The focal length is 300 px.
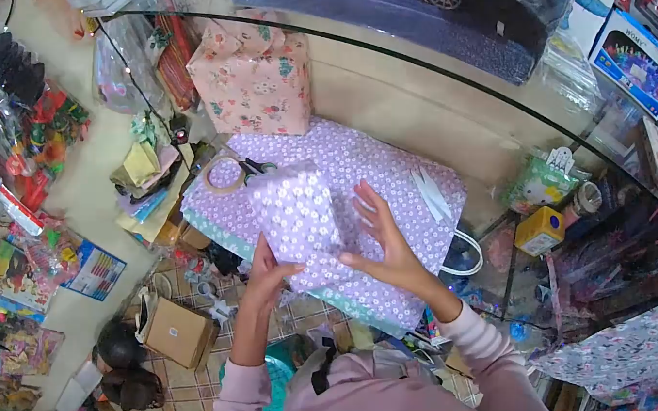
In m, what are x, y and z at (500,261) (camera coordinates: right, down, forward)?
(0.423, 0.141, 0.636)

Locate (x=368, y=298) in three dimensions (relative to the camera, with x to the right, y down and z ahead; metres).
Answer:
(0.068, 0.156, 0.484)

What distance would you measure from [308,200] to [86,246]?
1130 millimetres

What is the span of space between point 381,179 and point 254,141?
0.282m

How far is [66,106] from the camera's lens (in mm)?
560

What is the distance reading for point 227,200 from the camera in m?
0.557

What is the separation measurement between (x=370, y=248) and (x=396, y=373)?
0.221 m

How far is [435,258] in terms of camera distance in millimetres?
516

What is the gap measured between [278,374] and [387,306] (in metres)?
0.579

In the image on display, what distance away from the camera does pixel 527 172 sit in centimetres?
44.4

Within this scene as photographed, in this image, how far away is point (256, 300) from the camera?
0.382m

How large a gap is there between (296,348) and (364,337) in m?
0.312

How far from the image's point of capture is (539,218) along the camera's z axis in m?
0.454

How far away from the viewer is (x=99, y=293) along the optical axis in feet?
3.582

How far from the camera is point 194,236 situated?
3.426 feet

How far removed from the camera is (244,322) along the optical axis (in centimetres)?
38.2

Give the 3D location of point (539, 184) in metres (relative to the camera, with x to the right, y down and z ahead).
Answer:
(0.386, -0.030, 0.443)
